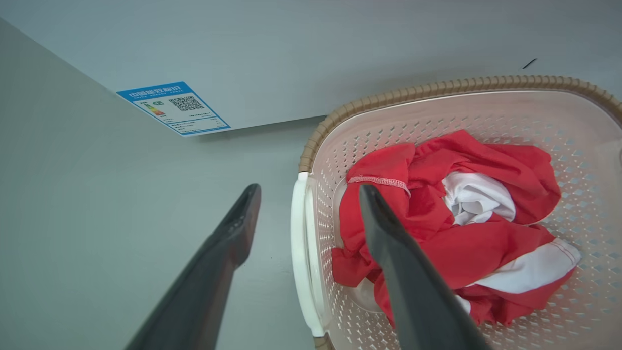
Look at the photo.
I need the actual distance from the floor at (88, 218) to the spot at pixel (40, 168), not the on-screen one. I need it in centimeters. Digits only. 11.6
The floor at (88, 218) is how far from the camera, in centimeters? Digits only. 34.4
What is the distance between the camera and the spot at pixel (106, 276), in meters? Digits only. 0.321
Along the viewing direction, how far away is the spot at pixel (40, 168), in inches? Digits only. 13.9
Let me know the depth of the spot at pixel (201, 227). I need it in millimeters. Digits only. 326
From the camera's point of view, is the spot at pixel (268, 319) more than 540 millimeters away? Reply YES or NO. NO
